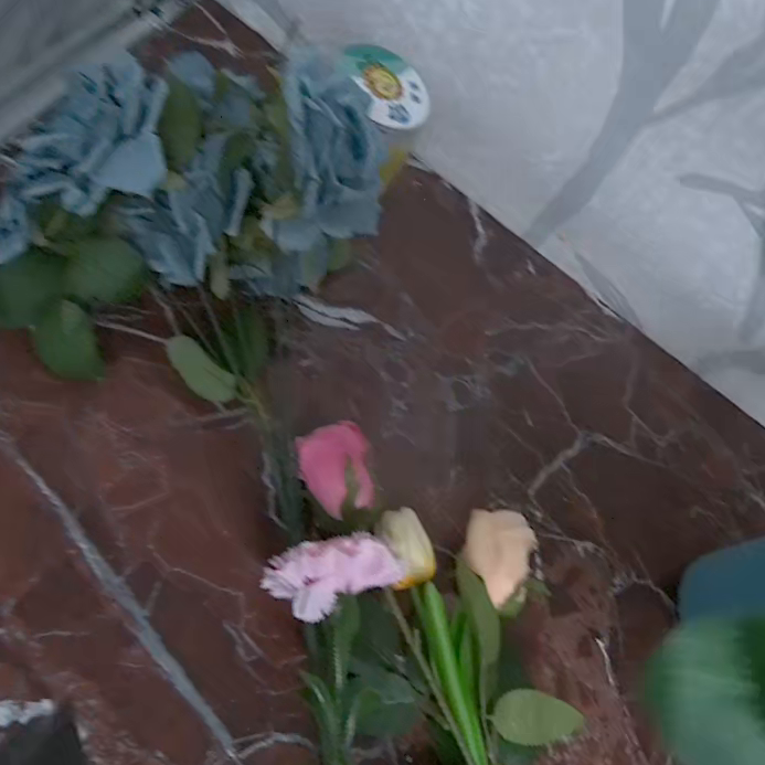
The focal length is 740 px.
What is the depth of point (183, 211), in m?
0.429
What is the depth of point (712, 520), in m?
0.626
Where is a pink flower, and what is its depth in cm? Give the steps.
Pixel: (329, 569)
Endpoints: (280, 596), (386, 545)
Size in the image = √((386 - 280)² + (596 - 545)²) = 118 px
Real size ≈ 6.2 cm
Distance from the camera = focal length · real size / size in the image = 740 · 6.2 / 118 = 38.9 cm
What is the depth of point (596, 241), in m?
0.678
